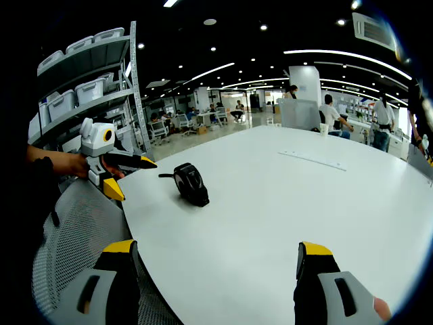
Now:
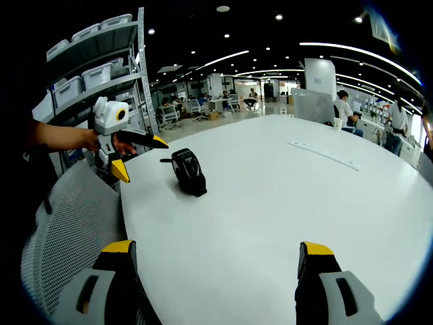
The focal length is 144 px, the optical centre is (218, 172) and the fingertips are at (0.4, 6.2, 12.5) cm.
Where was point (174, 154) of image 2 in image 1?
[177, 169]
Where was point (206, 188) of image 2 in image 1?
[208, 199]
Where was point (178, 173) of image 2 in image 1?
[181, 186]
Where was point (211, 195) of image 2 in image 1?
[214, 205]
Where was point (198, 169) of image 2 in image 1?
[201, 181]
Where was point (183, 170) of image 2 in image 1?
[187, 183]
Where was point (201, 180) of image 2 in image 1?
[203, 191]
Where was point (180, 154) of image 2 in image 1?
[183, 168]
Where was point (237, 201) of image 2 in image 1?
[239, 208]
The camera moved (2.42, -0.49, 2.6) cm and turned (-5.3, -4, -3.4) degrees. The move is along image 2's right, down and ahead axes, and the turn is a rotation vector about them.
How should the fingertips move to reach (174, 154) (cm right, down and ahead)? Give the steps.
Same point in image 1: (177, 169)
Lens distortion: small
Corrected for the turn = (177, 169) rotated by (5.3, 4, 3.4) degrees = (188, 154)
Disparity in x = 188 - 174 = 14 px
Pixels from centre = 188 - 218 = -30 px
Depth = (focal length × move right - pixels from centre × move ahead) / disparity = (144 × 2.42 - (-30) × 2.6) / 14 = (348.48 - (-78)) / 14 = 426.48 / 14 = 30.5 cm
Right of the camera ≈ -9.6 cm
Down from the camera ≈ -3.9 cm
Offset = (right, down, depth) - fingertips = (-9.6, -3.9, 30.5) - (0.4, 6.2, 12.5) = (-10.0, -10.1, 18.0) cm
Between the fingers? no
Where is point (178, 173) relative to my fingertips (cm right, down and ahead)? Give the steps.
Same point in image 1: (181, 186)
Lens distortion: small
Corrected for the turn = (181, 186) rotated by (5.3, 4, 3.4) degrees = (191, 171)
Disparity in x = 191 - 178 = 13 px
Pixels from centre = 191 - 218 = -27 px
Depth = (focal length × move right - pixels from centre × move ahead) / disparity = (144 × 2.42 - (-27) × 2.6) / 13 = (348.48 - (-70.2)) / 13 = 418.68 / 13 = 32.2 cm
Right of the camera ≈ -9.1 cm
Down from the camera ≈ 0.3 cm
Offset = (right, down, depth) - fingertips = (-9.1, 0.3, 32.2) - (0.4, 6.2, 12.5) = (-9.5, -5.9, 19.7) cm
Between the fingers? no
